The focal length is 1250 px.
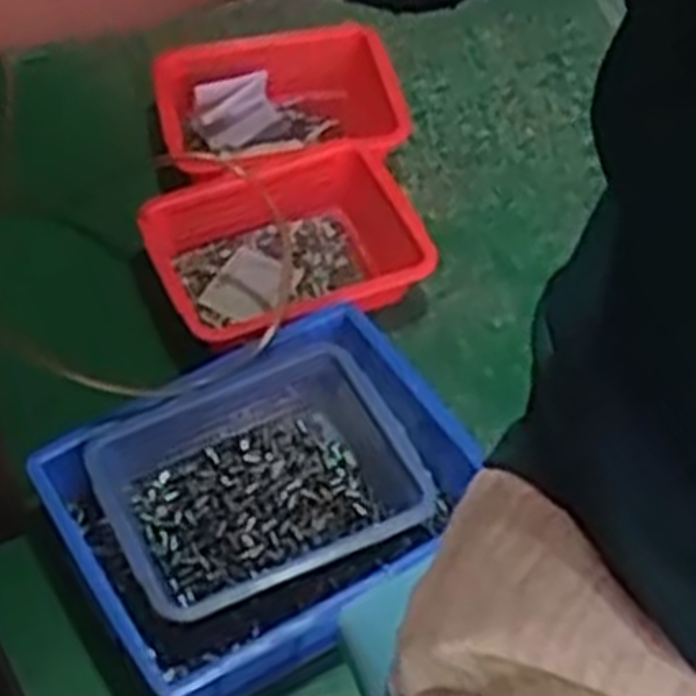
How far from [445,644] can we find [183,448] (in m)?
0.977

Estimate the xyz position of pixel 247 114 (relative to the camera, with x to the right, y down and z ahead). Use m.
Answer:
(-0.137, -0.317, 1.691)

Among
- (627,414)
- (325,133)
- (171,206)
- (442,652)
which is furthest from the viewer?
(325,133)

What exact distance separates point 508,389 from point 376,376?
188 mm

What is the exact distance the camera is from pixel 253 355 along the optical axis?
1.357m

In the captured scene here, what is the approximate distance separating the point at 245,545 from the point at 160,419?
163 millimetres

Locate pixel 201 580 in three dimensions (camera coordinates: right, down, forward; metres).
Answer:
(-0.148, 0.234, 1.258)

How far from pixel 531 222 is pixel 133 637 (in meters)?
0.753

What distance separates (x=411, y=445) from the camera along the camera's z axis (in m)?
1.365

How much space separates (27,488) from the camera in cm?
134.5

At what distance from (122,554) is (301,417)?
0.244 meters

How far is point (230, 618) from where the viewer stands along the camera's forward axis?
4.073 ft

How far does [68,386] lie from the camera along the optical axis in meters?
1.295

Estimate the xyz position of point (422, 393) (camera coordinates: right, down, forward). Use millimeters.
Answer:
(79, 49, 1378)

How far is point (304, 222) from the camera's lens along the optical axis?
1595 millimetres

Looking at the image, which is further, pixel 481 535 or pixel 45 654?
pixel 45 654

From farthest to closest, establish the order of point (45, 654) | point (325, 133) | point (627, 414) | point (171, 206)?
point (325, 133) > point (171, 206) > point (45, 654) > point (627, 414)

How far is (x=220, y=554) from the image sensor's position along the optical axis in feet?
4.186

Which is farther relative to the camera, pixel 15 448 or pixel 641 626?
pixel 15 448

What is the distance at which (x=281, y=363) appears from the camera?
1361 millimetres

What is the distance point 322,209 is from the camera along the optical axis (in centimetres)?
160.5

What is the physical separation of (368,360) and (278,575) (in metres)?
0.279

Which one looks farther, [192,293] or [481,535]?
[192,293]
